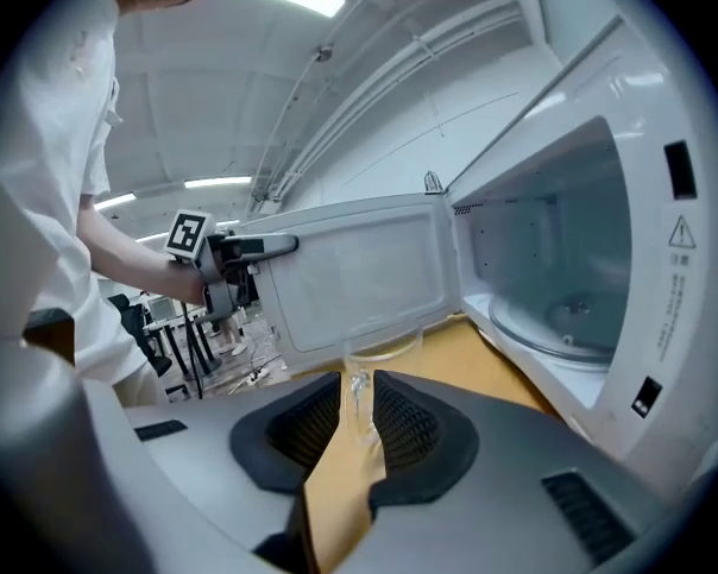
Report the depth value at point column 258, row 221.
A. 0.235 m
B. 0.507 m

A

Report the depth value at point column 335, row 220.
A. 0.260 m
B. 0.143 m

A

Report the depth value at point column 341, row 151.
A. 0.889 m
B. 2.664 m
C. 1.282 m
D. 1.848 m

B

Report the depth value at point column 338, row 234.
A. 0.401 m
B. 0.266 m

B

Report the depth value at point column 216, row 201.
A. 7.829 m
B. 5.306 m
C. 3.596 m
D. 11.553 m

C

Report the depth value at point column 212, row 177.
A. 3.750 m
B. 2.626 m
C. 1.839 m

B

